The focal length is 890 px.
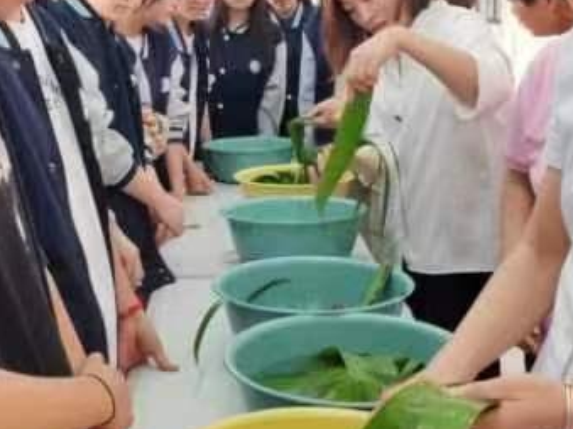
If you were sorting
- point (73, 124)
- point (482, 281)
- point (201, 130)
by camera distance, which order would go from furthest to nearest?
point (201, 130), point (482, 281), point (73, 124)

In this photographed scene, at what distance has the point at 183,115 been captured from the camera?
292 centimetres

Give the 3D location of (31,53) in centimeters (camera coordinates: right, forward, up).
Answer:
(-33, 114, 21)

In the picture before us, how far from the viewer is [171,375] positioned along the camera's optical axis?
4.14 feet

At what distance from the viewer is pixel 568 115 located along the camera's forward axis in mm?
971

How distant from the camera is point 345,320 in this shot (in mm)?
1161

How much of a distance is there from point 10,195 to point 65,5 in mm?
1140

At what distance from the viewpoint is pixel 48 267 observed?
98 centimetres

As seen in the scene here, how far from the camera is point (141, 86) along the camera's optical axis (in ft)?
8.62

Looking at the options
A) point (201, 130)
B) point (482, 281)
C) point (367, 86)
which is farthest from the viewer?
point (201, 130)

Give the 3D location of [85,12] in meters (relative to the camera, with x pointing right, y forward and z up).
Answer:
(-0.44, 1.89, 0.44)

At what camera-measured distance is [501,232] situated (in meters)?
1.82

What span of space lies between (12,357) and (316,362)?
19.4 inches

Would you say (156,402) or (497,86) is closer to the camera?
(156,402)

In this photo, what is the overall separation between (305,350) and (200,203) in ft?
4.71

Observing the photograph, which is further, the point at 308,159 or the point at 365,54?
the point at 308,159

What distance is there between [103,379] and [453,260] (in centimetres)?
122

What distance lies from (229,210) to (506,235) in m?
0.52

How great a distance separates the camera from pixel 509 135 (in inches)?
67.5

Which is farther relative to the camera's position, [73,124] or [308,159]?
[308,159]

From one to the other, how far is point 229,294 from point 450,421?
2.03ft

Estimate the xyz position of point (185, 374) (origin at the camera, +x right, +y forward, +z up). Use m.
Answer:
(-0.14, 1.27, -0.23)

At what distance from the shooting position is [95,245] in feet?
3.79
